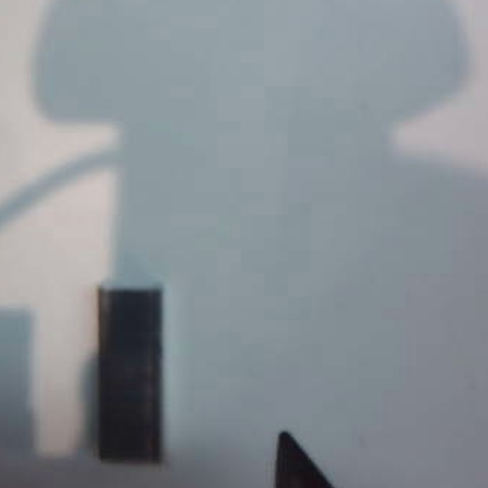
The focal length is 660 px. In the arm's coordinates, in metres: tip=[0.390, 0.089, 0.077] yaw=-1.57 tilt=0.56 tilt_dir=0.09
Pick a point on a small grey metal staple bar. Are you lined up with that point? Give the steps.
Small grey metal staple bar: at (129, 371)
Where the gripper would land: (122, 378)
Offset right in the picture ≈ 0.002 m
Offset up in the picture ≈ 0.001 m
Picture right, in the arm's axes = (cos(yaw), sin(yaw)) = (cos(-1.57), sin(-1.57)) = (0.001, -1.000)
Picture up, in the arm's axes = (-sin(yaw), cos(yaw)) = (1.000, 0.001)
Move = offset right · picture right + offset up · picture up = 0.002 · (0.001, -1.000) + 0.001 · (1.000, 0.001) = (0.001, -0.002) m
New position = tip + move = (0.390, 0.089) + (0.001, -0.002) = (0.391, 0.087) m
Length of the move = √(0.001² + (-0.002)²) = 0.002 m
Lined up (within 0.02 m)? 0.002 < 0.02, so yes
